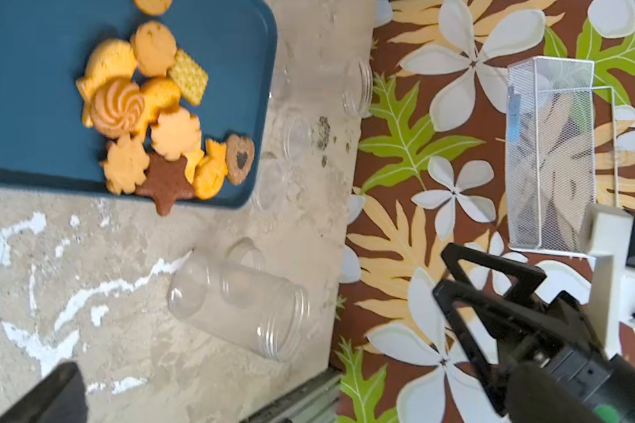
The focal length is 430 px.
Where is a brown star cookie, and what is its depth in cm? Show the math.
Position in the image: (168, 185)
Opposite edges: (146, 176), (194, 195)
Size in the image = √((194 - 146)² + (195 - 176)²) = 52 px
Real size ≈ 4.3 cm
Distance from the camera = focal length · real size / size in the image = 430 · 4.3 / 52 = 35.6 cm
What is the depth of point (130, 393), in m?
0.378
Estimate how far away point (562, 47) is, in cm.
75.0
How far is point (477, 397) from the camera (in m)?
0.710
